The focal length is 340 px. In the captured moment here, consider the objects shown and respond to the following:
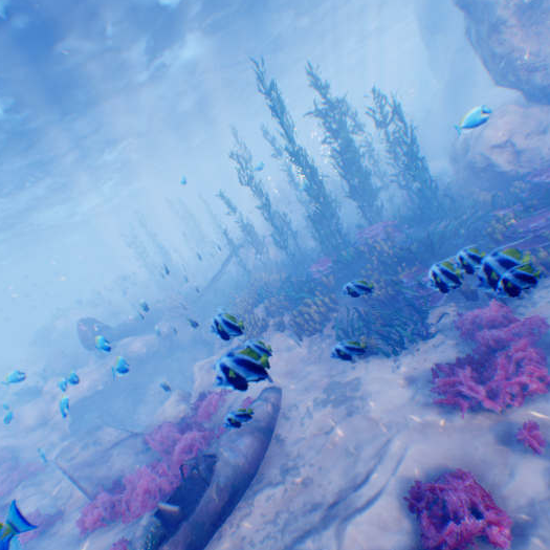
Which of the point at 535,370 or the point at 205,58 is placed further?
the point at 205,58

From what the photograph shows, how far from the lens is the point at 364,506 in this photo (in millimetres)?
5296

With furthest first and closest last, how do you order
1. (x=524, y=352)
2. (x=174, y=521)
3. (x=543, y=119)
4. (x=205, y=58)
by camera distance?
(x=205, y=58) > (x=543, y=119) > (x=524, y=352) > (x=174, y=521)

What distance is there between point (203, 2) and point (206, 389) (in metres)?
15.8

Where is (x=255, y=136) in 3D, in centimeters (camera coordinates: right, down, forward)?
(-377, -2382, 6027)

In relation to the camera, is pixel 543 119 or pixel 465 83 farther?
pixel 465 83

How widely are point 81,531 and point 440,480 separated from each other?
770cm

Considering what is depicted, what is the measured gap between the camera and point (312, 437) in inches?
282

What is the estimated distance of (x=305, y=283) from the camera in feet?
43.6

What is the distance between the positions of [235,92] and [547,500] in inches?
1252

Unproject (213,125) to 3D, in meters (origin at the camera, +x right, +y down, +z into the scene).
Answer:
(-6.62, -15.44, 35.81)

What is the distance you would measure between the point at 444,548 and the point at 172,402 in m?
9.17

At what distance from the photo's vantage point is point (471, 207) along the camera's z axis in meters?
12.6

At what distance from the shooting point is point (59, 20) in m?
11.1

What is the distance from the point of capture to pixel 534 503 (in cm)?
440

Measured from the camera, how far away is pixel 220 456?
6759 millimetres

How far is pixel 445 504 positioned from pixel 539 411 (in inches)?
87.8

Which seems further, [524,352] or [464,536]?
[524,352]

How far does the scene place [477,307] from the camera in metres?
8.16

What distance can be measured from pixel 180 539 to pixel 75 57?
54.0 ft

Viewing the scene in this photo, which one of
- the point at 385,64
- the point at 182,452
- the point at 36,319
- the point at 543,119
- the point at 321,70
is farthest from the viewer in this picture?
the point at 385,64

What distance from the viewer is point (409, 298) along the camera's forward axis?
30.4ft

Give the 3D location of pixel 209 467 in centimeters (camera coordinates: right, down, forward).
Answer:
(-133, 385, 634)
